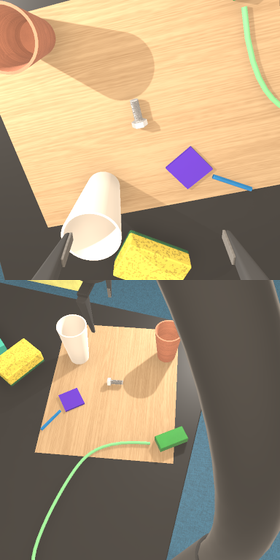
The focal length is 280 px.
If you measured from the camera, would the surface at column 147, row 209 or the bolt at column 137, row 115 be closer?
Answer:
The bolt at column 137, row 115.
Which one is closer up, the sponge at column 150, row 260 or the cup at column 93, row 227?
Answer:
The cup.
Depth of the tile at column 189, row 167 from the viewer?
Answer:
411 mm.
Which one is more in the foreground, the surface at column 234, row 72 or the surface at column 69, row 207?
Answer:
The surface at column 234, row 72.
